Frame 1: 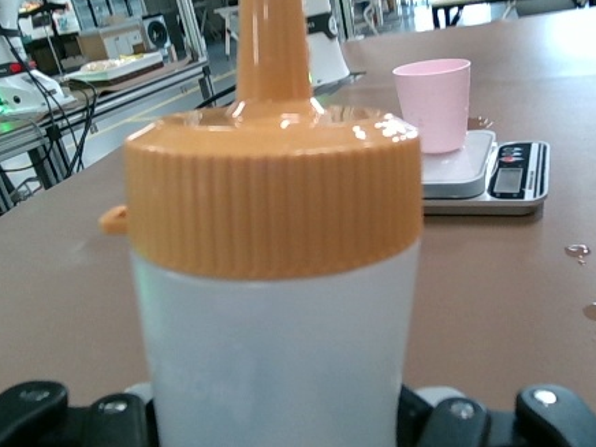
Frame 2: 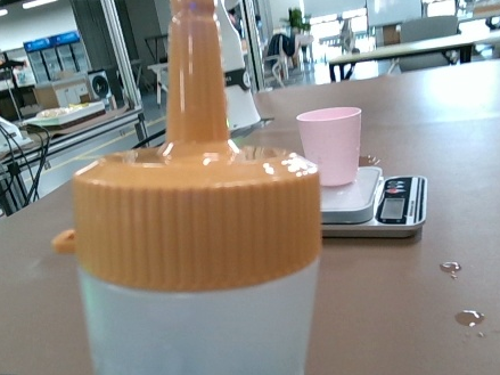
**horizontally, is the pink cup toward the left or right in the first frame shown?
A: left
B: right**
B

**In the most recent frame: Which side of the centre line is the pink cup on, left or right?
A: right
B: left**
A

